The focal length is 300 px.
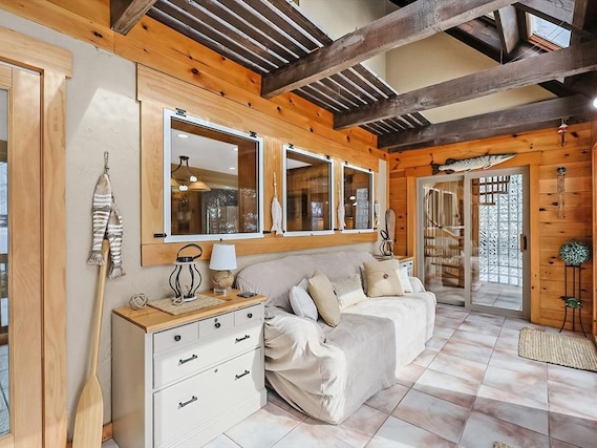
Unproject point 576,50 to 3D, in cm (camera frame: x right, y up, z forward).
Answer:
(220, 137, 242)

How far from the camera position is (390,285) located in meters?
3.47

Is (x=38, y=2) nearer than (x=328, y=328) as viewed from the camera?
Yes

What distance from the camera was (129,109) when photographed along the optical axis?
6.70 ft

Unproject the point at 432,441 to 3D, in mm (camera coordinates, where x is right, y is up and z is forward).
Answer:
(823, -1331, 1859)

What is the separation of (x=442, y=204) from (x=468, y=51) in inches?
87.7

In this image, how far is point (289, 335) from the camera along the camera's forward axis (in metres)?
2.16

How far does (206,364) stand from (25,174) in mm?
1497

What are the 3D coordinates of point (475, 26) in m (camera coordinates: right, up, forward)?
(2.02, 2.24, 3.45)

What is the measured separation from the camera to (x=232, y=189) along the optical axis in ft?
8.89

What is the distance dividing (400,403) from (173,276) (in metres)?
1.95

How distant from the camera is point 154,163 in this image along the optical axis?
215 cm

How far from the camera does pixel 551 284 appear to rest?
4004 millimetres

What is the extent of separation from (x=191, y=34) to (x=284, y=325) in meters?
2.30

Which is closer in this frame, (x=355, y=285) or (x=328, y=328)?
(x=328, y=328)

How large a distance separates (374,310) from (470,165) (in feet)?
9.74

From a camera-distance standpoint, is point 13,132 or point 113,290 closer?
point 13,132

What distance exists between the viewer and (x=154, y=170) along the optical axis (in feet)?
7.05

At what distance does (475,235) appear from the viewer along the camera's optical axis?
4745mm

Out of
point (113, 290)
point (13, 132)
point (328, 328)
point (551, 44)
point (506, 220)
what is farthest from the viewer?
point (506, 220)

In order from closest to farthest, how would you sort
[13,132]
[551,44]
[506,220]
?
[13,132], [551,44], [506,220]

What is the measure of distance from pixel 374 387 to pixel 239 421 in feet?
3.36

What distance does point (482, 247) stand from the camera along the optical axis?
4.71m
